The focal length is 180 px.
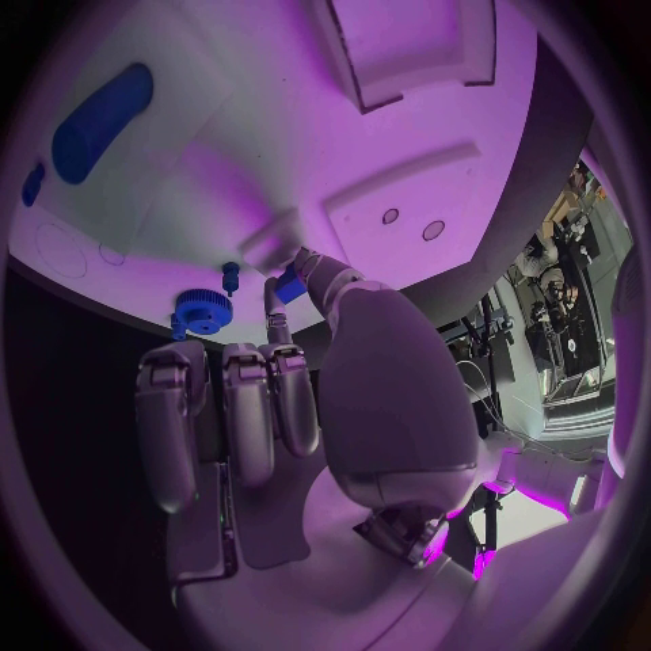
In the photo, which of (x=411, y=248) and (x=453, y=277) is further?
(x=453, y=277)

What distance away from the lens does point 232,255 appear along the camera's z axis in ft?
0.43

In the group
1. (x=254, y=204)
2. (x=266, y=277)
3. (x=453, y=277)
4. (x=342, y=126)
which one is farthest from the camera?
(x=453, y=277)

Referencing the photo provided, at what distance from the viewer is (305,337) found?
1.045 ft

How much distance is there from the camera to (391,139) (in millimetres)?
78

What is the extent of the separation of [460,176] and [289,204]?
0.12 meters

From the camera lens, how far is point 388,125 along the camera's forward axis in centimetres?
7.2

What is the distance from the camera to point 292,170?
8.8 centimetres

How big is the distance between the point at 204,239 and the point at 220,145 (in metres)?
0.06

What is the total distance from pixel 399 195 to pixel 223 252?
13.2 centimetres

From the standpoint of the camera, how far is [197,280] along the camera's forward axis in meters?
0.14

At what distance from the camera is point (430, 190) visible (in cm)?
10.0

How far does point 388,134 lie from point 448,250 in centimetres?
14.0

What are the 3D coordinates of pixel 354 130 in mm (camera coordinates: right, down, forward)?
(18, -81, 74)

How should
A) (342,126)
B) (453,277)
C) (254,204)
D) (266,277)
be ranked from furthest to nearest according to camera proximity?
(453,277) → (266,277) → (254,204) → (342,126)

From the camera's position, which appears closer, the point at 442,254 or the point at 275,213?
the point at 275,213

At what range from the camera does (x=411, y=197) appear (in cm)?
10.5

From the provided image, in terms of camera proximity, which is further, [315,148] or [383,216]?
[383,216]

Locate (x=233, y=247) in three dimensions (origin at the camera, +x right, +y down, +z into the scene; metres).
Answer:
(-0.065, -0.047, 0.125)

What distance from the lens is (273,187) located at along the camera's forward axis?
95mm

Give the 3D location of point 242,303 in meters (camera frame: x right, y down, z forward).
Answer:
(-0.086, -0.019, 0.192)

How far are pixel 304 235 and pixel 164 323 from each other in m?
0.20

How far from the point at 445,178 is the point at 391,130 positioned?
0.160 ft
